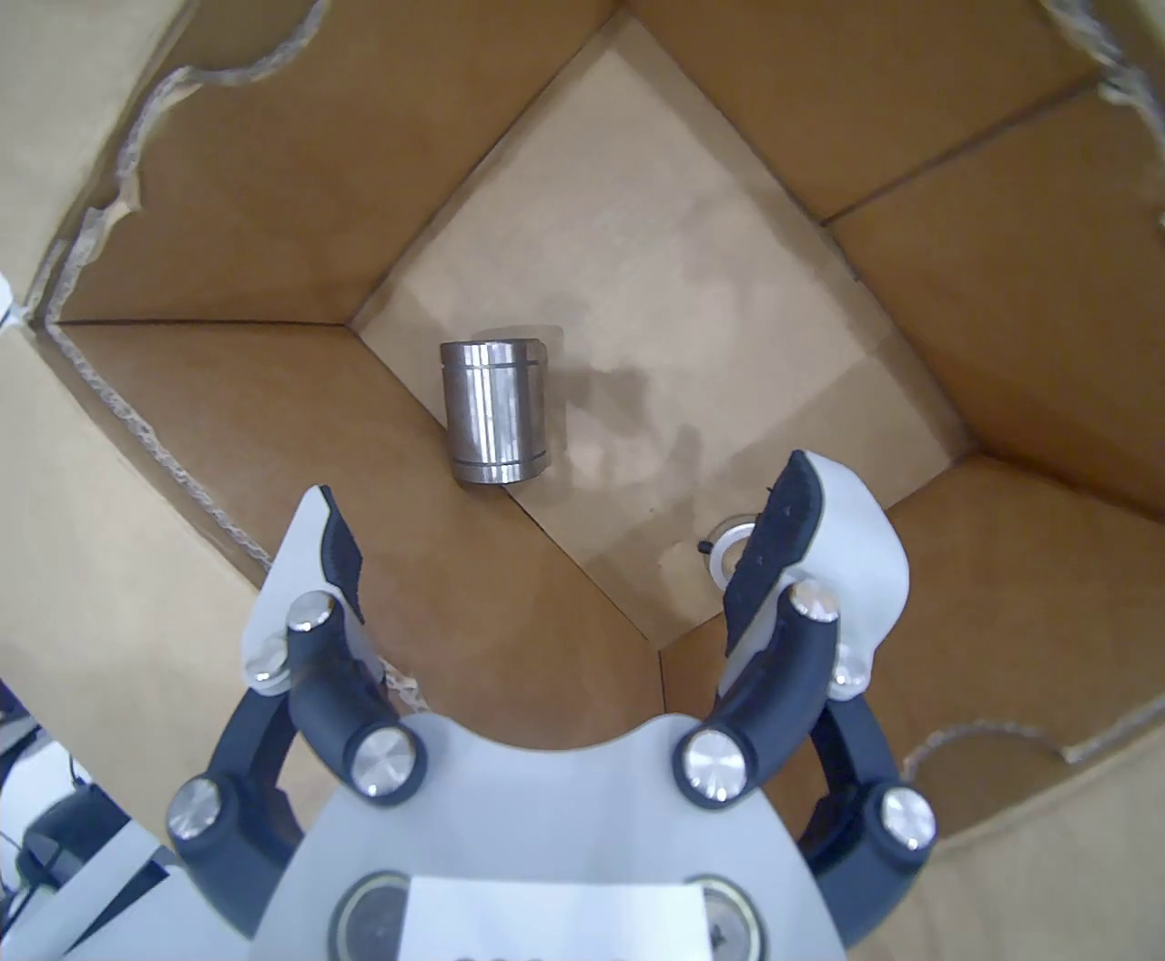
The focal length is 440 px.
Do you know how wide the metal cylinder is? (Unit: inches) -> 2.0 inches
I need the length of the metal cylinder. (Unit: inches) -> 2.9 inches
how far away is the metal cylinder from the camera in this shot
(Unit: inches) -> 8.3 inches
